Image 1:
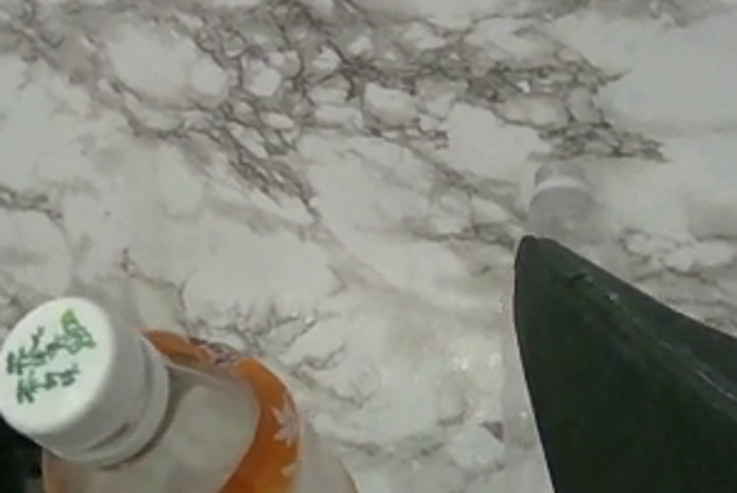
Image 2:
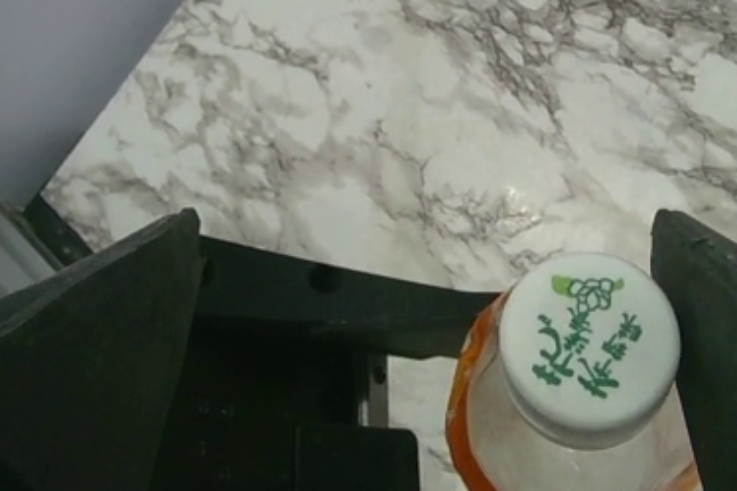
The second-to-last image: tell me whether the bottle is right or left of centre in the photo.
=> Left
